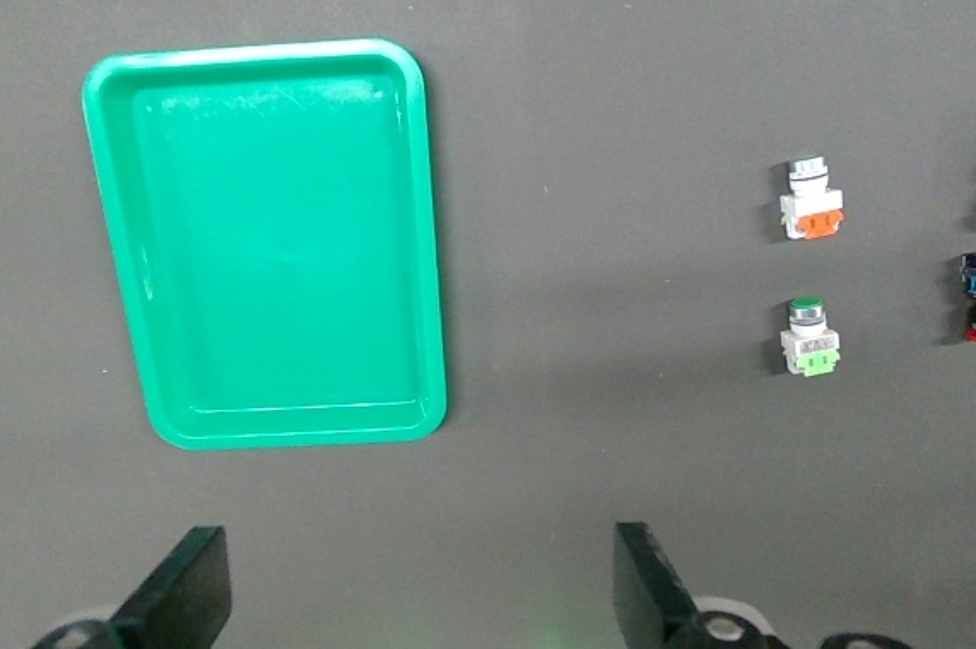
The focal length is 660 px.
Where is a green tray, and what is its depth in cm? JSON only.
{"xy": [274, 243], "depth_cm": 56.5}
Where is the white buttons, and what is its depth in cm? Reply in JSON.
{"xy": [811, 339], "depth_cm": 55.8}
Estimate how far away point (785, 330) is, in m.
0.582
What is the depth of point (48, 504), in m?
0.642
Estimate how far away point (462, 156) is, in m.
0.542
